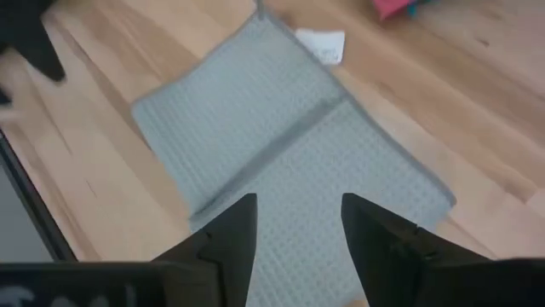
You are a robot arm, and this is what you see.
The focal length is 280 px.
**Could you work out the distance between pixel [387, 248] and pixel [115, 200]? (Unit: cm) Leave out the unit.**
28.8

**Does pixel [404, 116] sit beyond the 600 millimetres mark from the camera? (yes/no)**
no

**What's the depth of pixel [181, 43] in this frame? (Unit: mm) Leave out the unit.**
316

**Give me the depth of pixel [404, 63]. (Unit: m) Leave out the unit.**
0.254

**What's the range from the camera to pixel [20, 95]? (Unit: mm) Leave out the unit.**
353

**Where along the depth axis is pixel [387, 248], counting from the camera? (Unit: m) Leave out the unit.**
0.072

